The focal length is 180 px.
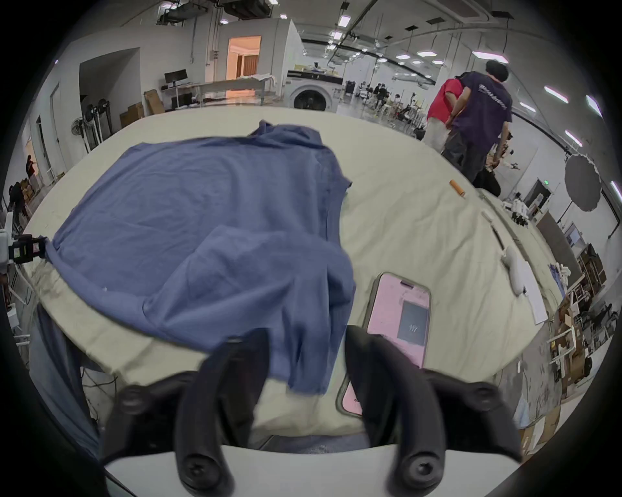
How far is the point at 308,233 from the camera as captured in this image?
232 millimetres

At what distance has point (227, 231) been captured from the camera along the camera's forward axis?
209mm

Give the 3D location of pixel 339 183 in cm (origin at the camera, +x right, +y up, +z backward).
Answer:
(5.0, 11.3, -30.4)

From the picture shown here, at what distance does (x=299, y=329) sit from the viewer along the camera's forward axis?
0.155 meters

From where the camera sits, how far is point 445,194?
16.76 inches

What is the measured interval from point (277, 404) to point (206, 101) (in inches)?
270.88

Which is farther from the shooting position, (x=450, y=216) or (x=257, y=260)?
(x=450, y=216)

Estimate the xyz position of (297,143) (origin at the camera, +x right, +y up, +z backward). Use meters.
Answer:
(-0.032, 0.253, -0.397)

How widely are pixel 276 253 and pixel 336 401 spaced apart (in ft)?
0.538

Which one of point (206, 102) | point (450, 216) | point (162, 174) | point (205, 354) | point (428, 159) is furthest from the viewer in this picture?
point (206, 102)

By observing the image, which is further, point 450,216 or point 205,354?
point 450,216

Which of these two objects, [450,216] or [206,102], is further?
[206,102]

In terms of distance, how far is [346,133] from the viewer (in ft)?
1.900

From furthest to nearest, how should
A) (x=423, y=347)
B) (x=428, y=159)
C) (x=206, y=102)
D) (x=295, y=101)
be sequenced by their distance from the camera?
1. (x=206, y=102)
2. (x=295, y=101)
3. (x=428, y=159)
4. (x=423, y=347)

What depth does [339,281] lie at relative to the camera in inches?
7.59

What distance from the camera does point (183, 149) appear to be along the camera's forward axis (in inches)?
13.88

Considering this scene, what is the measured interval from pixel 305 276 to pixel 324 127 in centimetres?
61.5

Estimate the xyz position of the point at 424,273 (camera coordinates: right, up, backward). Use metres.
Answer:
(0.164, -0.035, -0.234)

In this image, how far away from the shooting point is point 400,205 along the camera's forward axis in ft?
1.079

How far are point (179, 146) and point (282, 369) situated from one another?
559mm

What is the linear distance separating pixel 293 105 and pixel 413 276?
83.38 inches

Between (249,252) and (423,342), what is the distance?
22.1 cm

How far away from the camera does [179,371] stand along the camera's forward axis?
0.385ft
